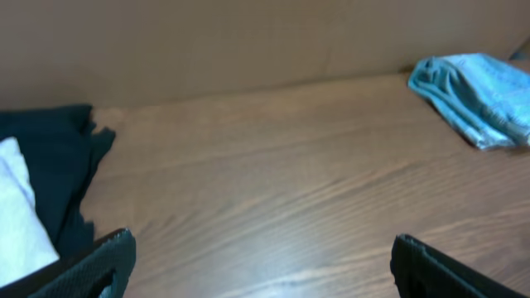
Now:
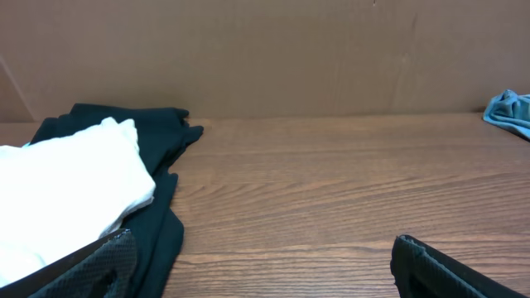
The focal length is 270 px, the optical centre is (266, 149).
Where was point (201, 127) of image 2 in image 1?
[111, 133]
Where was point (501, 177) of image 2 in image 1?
[411, 168]
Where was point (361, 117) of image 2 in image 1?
[293, 89]
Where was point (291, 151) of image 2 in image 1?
[219, 156]
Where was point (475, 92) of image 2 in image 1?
[405, 53]
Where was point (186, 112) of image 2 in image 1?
[88, 109]
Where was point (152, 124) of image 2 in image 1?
[44, 141]
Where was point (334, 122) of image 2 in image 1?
[265, 101]
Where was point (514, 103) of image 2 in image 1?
[435, 72]
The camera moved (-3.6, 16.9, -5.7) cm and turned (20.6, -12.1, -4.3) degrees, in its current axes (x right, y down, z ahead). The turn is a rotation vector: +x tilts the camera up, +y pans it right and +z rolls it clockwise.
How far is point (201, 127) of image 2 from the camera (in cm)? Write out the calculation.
Same point in image 1: (111, 133)
Lens distortion: small
Without the rotation = (111, 133) rotated by (-20.6, 12.1, 4.3) degrees = (174, 221)
Disparity in y = 221 - 127 = 94 px
Pixels from centre = 221 - 149 = 72 px
Depth = (focal length × move down - pixels from centre × move ahead) / disparity = (270 × 16.9 - 72 × (-5.7)) / 94 = (4563 - (-410.4)) / 94 = 4973.4 / 94 = 52.9 cm
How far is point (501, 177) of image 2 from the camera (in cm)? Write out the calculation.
Same point in image 1: (411, 168)
Lens distortion: small
Without the rotation = (411, 168) rotated by (-20.6, 12.1, 4.3) degrees = (513, 303)
Disparity in y = 303 - 177 = 126 px
Pixels from centre = 303 - 149 = 154 px
Depth = (focal length × move down - pixels from centre × move ahead) / disparity = (270 × 16.9 - 154 × (-5.7)) / 126 = (4563 - (-877.8)) / 126 = 5440.8 / 126 = 43.2 cm
